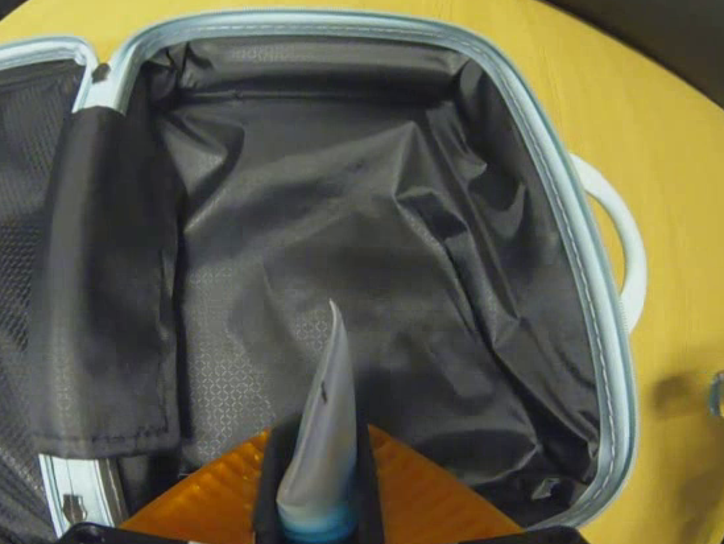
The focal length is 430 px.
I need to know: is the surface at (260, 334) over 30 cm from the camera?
No

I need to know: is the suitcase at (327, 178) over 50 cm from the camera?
No

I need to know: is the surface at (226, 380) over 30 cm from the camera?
No

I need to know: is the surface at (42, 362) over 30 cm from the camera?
No

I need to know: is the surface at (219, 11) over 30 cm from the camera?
No

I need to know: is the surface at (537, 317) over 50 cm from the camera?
No

